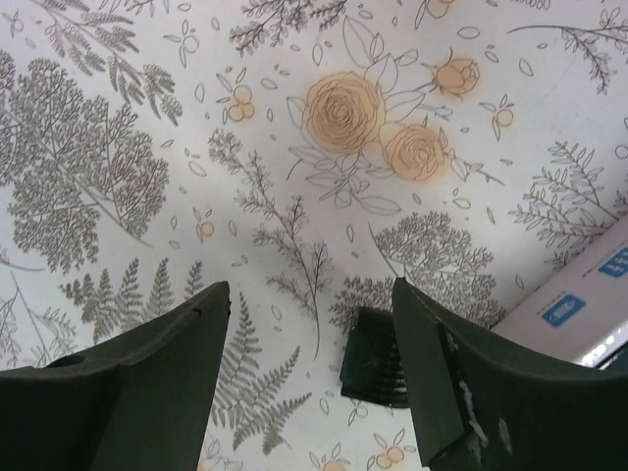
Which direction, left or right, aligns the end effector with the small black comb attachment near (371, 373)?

right

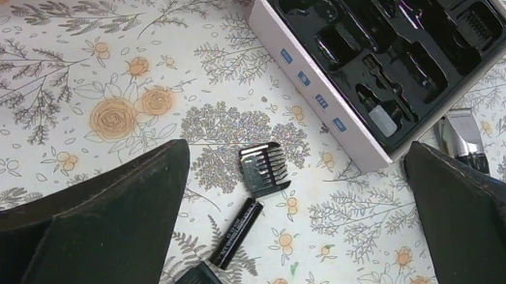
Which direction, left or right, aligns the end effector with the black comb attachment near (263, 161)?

left

